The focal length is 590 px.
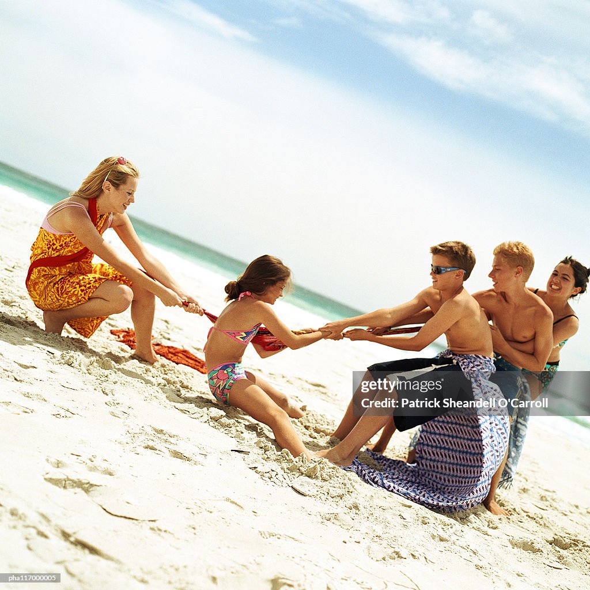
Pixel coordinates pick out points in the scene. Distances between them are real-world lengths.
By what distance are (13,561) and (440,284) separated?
120 inches

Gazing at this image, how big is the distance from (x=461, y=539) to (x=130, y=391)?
7.20 ft

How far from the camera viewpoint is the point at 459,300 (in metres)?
3.90

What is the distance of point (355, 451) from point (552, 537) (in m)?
1.47

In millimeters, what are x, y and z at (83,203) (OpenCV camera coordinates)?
(-1527, -665, 4258)

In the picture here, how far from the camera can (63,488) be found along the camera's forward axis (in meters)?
2.19

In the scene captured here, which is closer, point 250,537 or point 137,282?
point 250,537

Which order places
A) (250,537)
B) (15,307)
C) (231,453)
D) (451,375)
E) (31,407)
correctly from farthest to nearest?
(15,307) → (451,375) → (231,453) → (31,407) → (250,537)

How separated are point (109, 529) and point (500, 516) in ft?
9.76

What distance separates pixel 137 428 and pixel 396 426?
1.68 metres

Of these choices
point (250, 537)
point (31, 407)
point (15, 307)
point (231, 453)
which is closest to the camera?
point (250, 537)

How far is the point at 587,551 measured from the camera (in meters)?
3.85

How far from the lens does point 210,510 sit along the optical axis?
8.00 ft

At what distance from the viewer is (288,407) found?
4680mm

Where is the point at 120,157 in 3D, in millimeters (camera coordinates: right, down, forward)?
(-1283, -1008, 4320)

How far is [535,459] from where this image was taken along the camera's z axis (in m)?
6.48

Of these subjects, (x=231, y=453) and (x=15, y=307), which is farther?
(x=15, y=307)

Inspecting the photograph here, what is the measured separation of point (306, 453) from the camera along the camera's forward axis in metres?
3.65

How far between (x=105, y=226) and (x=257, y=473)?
2347 mm

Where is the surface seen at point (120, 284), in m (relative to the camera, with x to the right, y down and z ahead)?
(-1.29, -0.07, 4.36)

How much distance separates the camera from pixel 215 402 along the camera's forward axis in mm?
4293

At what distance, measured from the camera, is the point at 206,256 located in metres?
37.8

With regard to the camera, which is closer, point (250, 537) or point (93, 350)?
point (250, 537)
